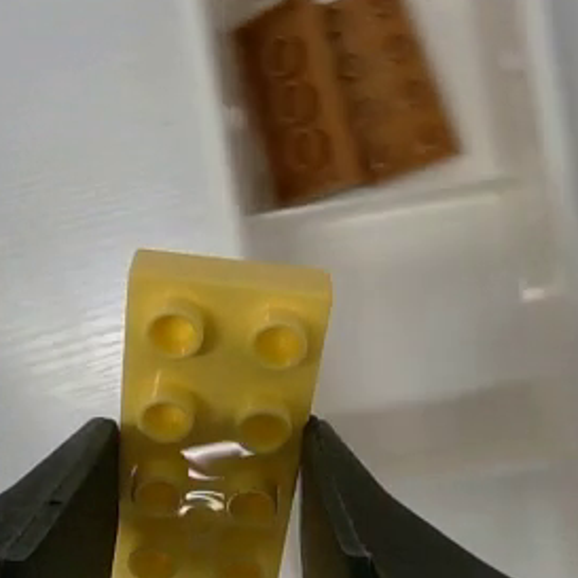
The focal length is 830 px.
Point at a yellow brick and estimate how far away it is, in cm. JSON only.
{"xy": [225, 335], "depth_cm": 13.7}
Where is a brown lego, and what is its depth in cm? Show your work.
Position in the image: (280, 43)
Opposite edges: (274, 6), (322, 195)
Apparent span = sqrt((322 - 274)^2 + (195 - 6)^2) = 195 px
Actual span: about 6.4 cm
Depth = focal length * actual span / apparent span = 830 * 6.4 / 195 = 27.2 cm
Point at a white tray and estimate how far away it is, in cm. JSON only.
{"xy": [460, 377], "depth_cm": 28.6}
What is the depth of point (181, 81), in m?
0.299
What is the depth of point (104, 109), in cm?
30.3
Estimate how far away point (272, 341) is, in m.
0.138
